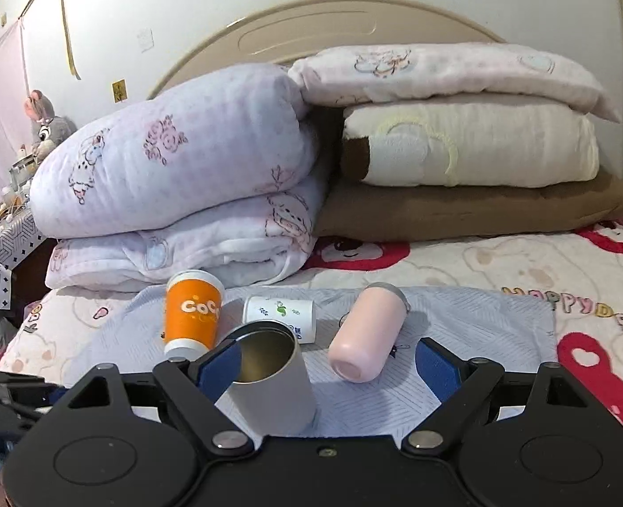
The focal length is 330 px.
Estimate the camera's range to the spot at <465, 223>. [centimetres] about 54.2 centimetres
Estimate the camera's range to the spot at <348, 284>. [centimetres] about 52.2 centimetres
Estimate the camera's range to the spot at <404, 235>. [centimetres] about 57.8 centimetres
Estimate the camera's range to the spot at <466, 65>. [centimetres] about 44.3 centimetres
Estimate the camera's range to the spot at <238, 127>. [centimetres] about 43.7 centimetres
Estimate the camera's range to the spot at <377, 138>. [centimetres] about 49.5 centimetres
